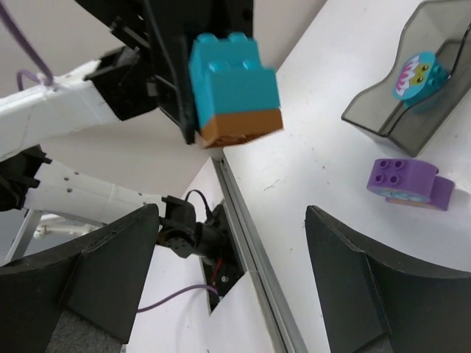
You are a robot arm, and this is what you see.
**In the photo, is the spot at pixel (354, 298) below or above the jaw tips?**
below

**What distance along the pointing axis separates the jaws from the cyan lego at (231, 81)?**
2.9 cm

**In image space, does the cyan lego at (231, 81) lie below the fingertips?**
no

